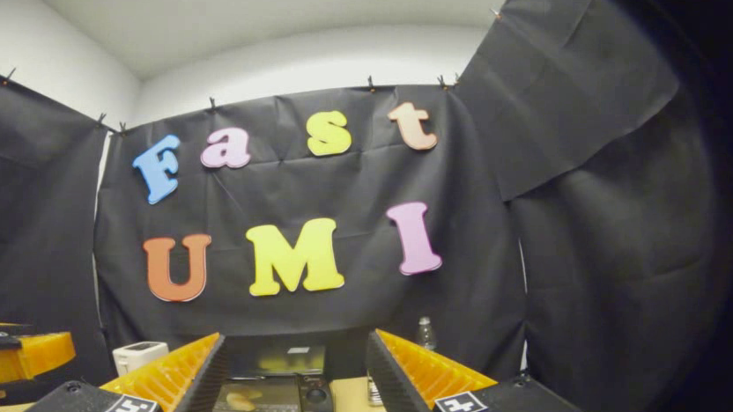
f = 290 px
In this picture, how far from the camera is the oven at (273,396) in inches?

16.4 inches.

In this picture, how far from the camera is the bottle at (425,332) in inches?

28.9 inches.

In this picture, how far from the camera is the toaster at (139,355) in inches?

20.8 inches.

In this picture, how far from the camera is the spot at (403,376) in inches?

4.0 inches.

In this picture, how far from the camera is the spot at (147,206) in inches?

38.9 inches.

In this picture, how far from the camera is the spot at (221,191) in inches?

42.2 inches.

